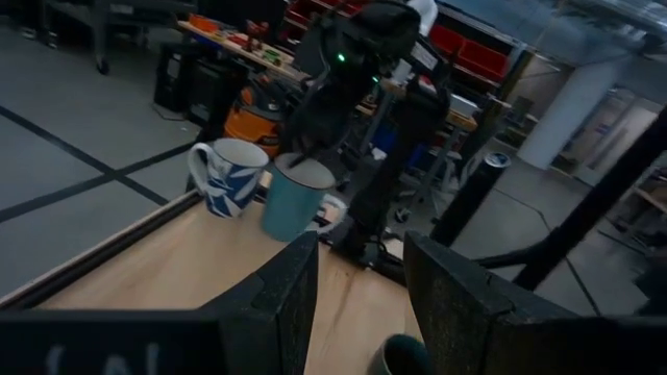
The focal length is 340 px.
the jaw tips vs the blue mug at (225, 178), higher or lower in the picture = lower
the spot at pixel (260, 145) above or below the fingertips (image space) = above
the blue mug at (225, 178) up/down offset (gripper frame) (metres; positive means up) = -0.09
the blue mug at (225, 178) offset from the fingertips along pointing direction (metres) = 0.37
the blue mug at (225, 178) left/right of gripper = left
